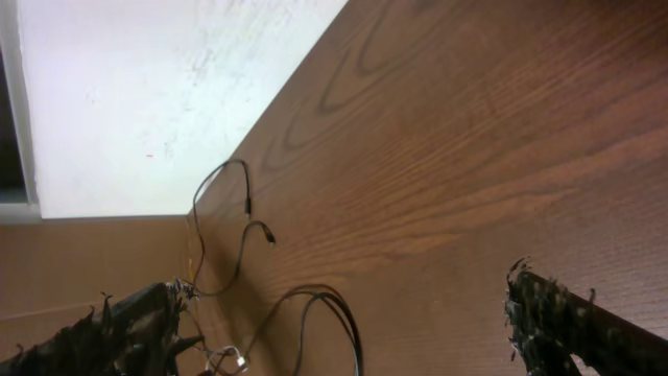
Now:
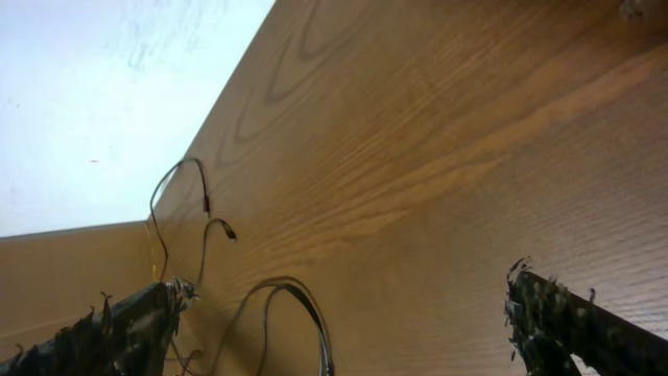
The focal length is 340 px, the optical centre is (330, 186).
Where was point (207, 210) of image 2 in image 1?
[248, 212]
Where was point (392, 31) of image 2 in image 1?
[457, 54]
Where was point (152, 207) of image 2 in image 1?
[195, 203]
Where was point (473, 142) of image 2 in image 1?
[536, 172]
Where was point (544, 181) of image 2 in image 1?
[614, 220]
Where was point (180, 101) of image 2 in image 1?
[233, 106]
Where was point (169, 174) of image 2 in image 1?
[214, 173]
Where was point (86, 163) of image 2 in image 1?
[141, 157]
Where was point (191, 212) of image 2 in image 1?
[232, 212]
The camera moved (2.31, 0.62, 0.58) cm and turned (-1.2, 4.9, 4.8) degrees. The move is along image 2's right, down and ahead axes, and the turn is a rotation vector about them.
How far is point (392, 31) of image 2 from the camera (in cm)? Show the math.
Same point in image 1: (457, 54)
Lens distortion: small
Without the rotation = (457, 54) rotated by (1.2, -4.9, -4.8) degrees = (414, 41)
Parallax in x = 414 − 392 = 22 px
Pixels from centre = 414 − 330 = 84 px
Depth = (focal length × move right − pixels from centre × move ahead) ÷ parallax = (340 × 2.31 − 84 × 0.58) ÷ 22 = (785.4 − 48.72) ÷ 22 = 736.68 ÷ 22 = 33.5 cm
